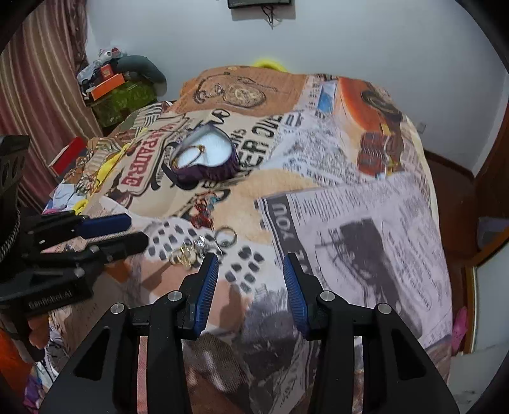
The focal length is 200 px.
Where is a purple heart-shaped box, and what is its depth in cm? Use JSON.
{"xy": [218, 161], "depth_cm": 26.9}
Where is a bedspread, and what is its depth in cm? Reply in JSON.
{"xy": [333, 184], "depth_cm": 24.5}
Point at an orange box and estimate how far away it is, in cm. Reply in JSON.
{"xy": [115, 81], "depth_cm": 98.9}
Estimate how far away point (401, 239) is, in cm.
19.7
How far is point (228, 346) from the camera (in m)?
0.117
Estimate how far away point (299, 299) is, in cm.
8.0
